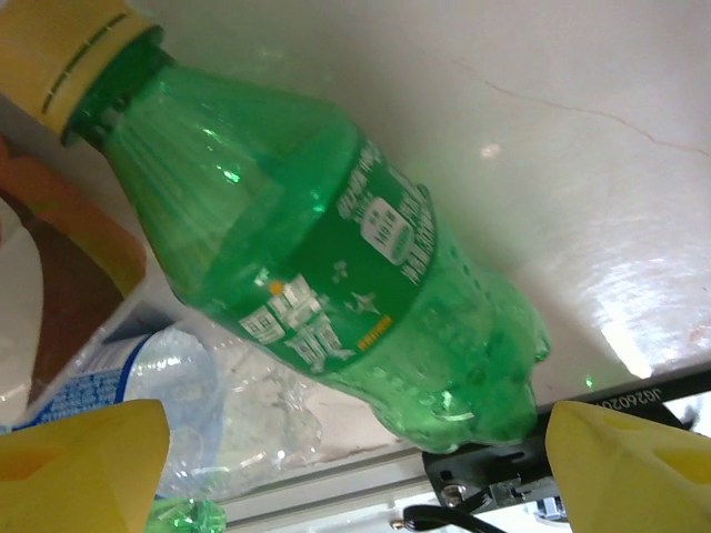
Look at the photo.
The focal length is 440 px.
Prompt: How much larger is the depth of pixel (134,249) than that of the green bottle seen at (333,255) in meters? Just the number.
Response: 0.034

Prompt: What's the z-distance of the table seen at (557,167) from the camera in meters? Just the number.
Response: 0.145

Prompt: what is distance of pixel (320,192) to the camera
[meters] Just the number.
Response: 0.088

Prompt: What's the front-to-back distance from pixel (442,385) to pixel (564,137), relative to the camera in meters? Just the number.
Response: 0.027

